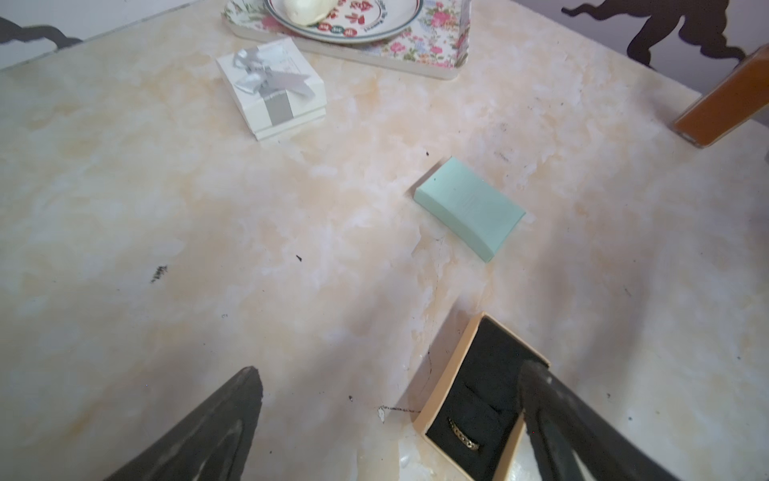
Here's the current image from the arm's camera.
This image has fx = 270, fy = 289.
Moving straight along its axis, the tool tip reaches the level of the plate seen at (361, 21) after 14 inches.
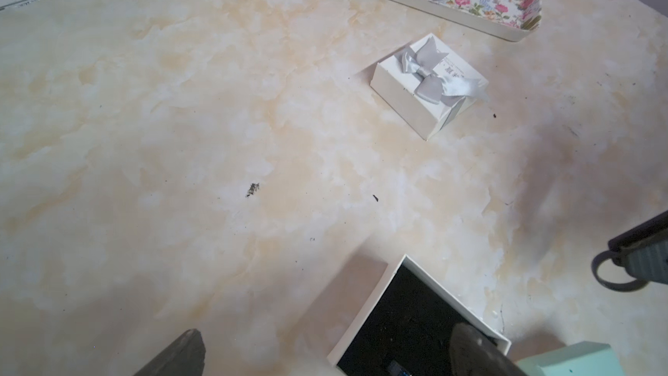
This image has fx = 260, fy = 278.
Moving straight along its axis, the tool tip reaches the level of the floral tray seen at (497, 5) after 13 inches.
